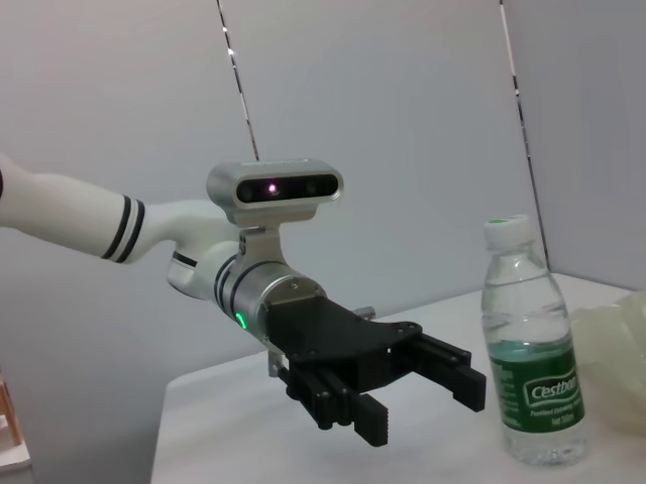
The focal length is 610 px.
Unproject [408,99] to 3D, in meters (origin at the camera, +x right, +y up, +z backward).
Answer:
(0.115, 0.211, -0.896)

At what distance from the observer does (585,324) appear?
55.9 centimetres

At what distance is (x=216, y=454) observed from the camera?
0.58 metres

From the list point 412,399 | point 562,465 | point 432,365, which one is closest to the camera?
point 432,365

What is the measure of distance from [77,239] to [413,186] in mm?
522

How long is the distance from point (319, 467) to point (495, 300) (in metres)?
0.21

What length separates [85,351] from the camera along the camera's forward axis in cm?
82.8

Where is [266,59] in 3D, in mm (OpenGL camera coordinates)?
(-87, 256, -854)

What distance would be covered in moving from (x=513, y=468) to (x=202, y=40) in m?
0.66

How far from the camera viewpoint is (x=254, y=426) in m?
0.62

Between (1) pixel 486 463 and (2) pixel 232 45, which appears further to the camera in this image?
(2) pixel 232 45

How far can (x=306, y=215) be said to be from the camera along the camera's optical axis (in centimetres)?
48.2

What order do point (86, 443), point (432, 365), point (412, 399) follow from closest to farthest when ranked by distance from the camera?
point (432, 365) → point (412, 399) → point (86, 443)

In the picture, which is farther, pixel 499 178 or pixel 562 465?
pixel 499 178

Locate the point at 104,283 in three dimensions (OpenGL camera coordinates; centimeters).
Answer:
(-30.2, -5.5, -82.5)

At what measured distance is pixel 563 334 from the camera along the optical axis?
42.4 centimetres

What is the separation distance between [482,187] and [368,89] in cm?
22.8

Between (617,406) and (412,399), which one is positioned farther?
(412,399)

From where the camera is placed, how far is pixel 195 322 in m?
0.85

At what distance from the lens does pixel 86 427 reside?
2.753ft

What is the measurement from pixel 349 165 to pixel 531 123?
279 millimetres

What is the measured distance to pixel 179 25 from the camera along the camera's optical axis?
2.721ft

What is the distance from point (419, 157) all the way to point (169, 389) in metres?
0.48
